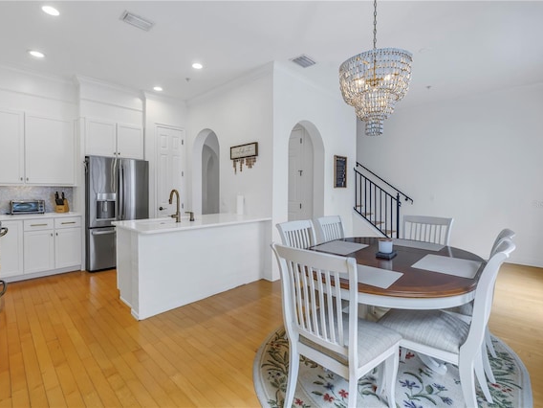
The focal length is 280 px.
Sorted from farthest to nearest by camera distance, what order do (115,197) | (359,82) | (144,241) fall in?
(115,197) → (144,241) → (359,82)

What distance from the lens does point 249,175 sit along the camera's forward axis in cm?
419

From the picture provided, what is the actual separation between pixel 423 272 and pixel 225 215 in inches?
112

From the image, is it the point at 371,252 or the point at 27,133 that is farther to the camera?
the point at 27,133

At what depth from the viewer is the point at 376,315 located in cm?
266

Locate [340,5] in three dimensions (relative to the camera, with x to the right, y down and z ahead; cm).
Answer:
(62, -180, 258)

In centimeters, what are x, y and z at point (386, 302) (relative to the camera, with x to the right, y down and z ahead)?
(62, 53, 156)

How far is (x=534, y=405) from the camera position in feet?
5.79

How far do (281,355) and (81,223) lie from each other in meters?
3.76

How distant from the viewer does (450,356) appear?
1.58 metres

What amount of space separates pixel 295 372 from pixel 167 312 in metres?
1.79

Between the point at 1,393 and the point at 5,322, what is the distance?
126 centimetres

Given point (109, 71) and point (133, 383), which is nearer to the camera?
point (133, 383)

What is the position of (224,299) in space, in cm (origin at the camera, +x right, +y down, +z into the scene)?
(-57, 113, 332)

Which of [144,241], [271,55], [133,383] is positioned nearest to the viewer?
[133,383]

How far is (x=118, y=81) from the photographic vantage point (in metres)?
4.40

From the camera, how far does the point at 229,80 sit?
14.3 ft

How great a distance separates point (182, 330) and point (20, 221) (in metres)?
2.96

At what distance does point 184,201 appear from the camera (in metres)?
5.43

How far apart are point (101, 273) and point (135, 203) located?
46.8 inches

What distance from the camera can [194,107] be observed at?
5.22 m

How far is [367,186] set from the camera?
6.49m
